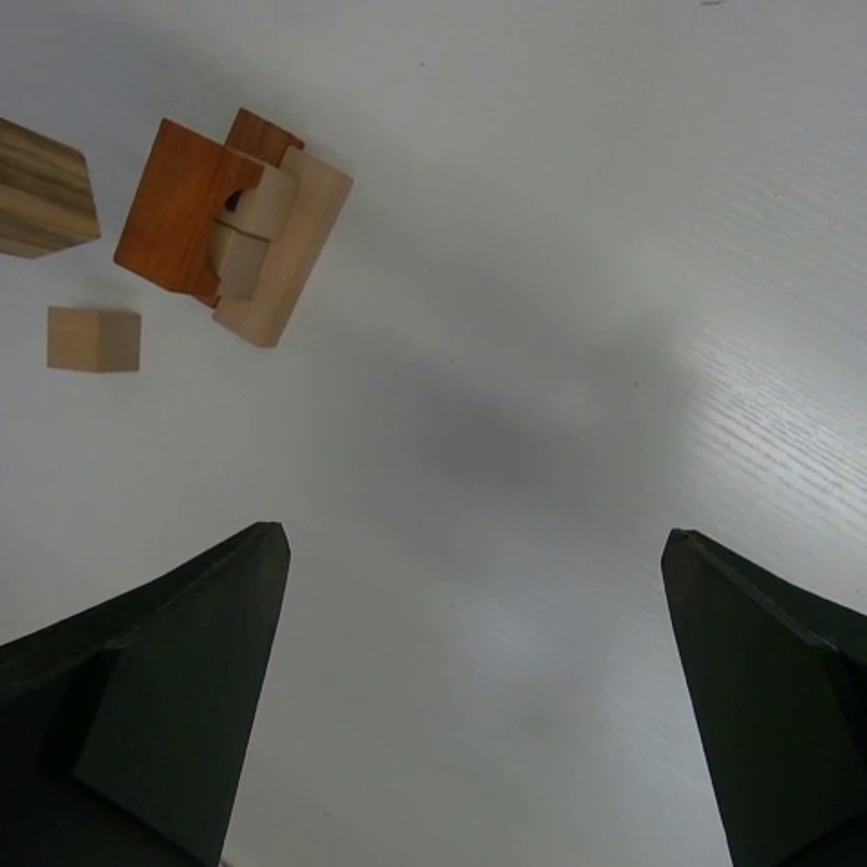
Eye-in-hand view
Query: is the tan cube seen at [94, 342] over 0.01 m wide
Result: yes
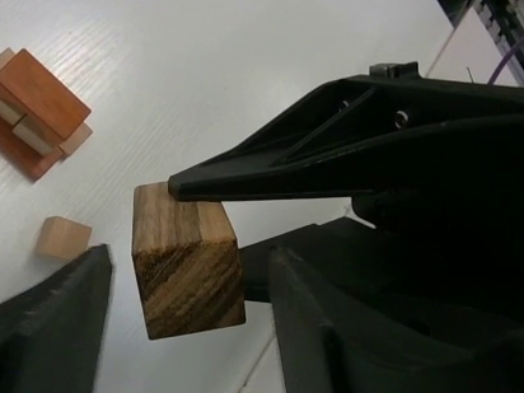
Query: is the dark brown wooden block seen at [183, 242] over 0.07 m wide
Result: no
